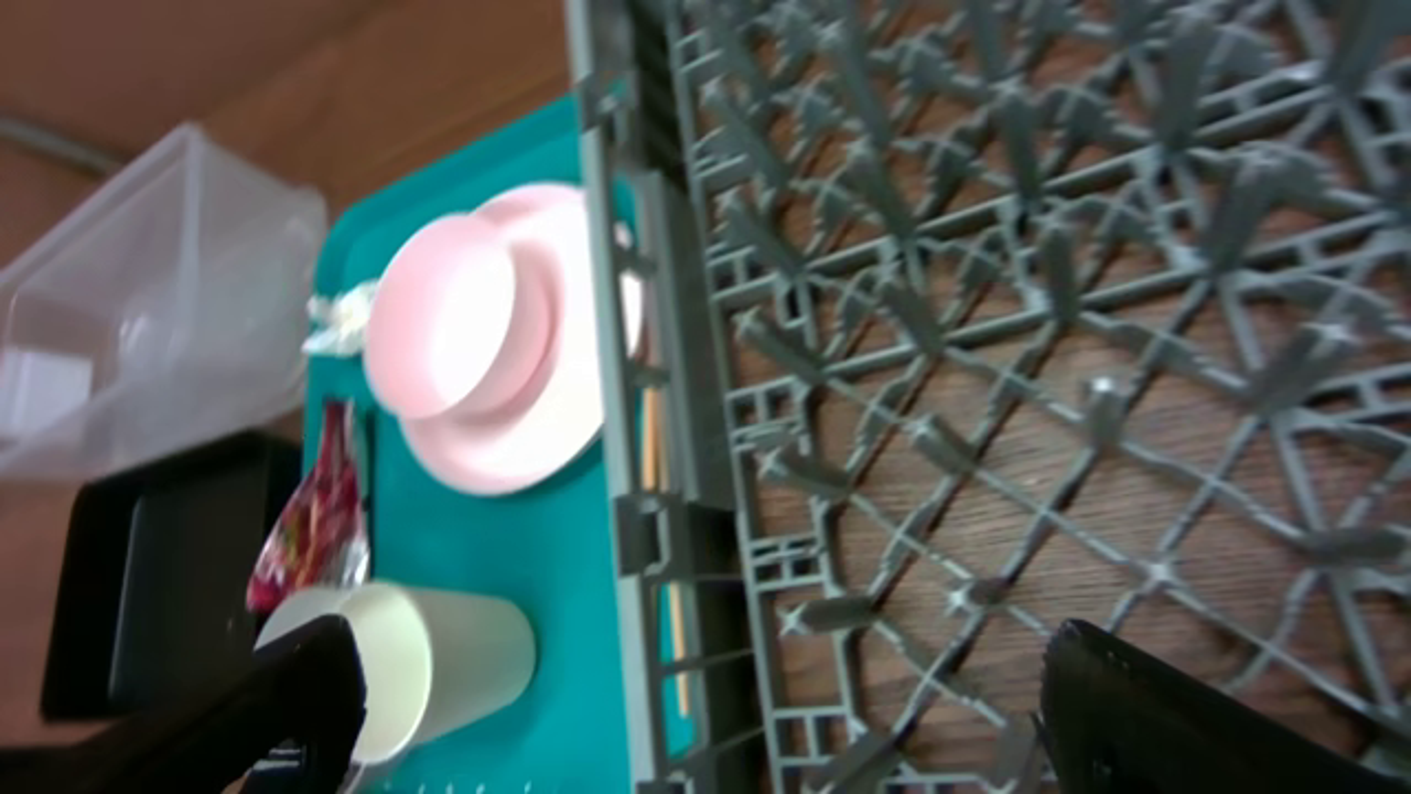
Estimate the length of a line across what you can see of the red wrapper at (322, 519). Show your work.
Physical span: about 5.4 cm
Endpoints: (286, 503), (369, 539)
Span in pixels = sqrt((369 - 286)^2 + (539 - 503)^2) = 90 px
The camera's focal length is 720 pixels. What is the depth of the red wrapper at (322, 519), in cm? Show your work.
Depth = focal length * physical span / span in pixels = 720 * 5.4 / 90 = 43.2 cm
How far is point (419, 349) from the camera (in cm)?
42.4
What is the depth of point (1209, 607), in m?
0.24
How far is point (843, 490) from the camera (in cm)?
29.6
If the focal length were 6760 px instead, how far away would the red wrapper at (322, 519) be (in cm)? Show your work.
Depth = focal length * physical span / span in pixels = 6760 * 5.4 / 90 = 405.6 cm
